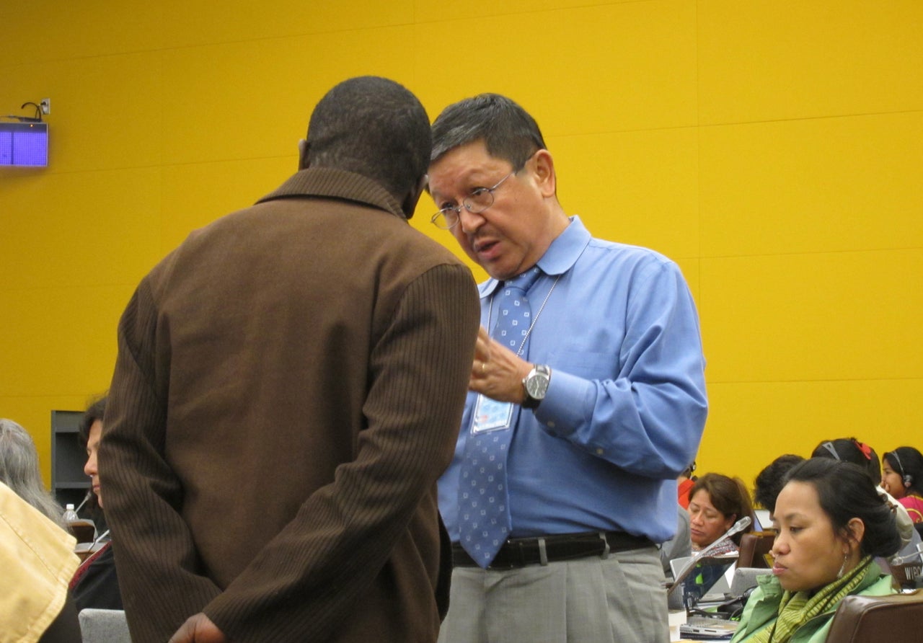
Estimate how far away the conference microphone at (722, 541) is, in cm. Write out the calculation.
Opposite edges: (697, 558), (751, 519)
True size across the line of sight ≈ 17.7 cm
Size in pixels = √((751 - 697)² + (558 - 519)²) = 67 px
Focal length ≈ 2270 px
Distance from the camera = focal length × true size / size in pixels = 2270 × 17.7 / 67 = 599.7 cm
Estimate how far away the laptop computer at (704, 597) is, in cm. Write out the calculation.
Opposite edges: (706, 558), (705, 641)
True size across the line of sight ≈ 23.8 cm
Size in pixels = √((706 - 705)² + (641 - 558)²) = 83 px
Distance from the camera = focal length × true size / size in pixels = 2270 × 23.8 / 83 = 650.9 cm
